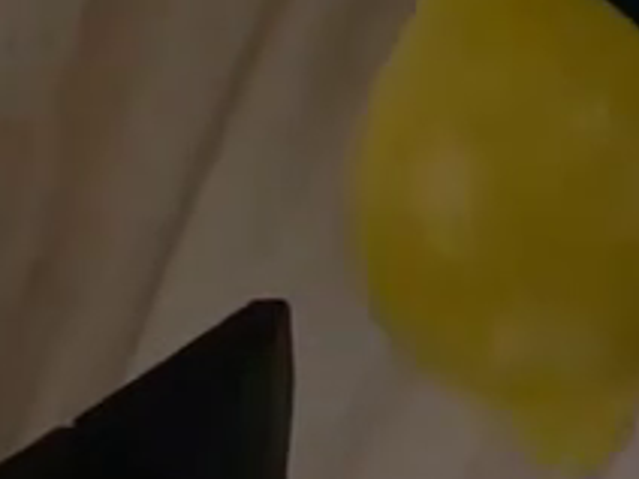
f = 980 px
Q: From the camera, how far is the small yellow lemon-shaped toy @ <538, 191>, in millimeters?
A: 103
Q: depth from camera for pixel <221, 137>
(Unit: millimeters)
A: 140
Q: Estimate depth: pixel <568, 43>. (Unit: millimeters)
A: 103
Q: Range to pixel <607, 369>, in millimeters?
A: 107
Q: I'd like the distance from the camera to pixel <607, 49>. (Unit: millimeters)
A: 104
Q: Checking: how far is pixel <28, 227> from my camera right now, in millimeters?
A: 148
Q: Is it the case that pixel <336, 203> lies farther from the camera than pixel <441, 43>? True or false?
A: True
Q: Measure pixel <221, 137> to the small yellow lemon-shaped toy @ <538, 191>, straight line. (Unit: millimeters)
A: 53
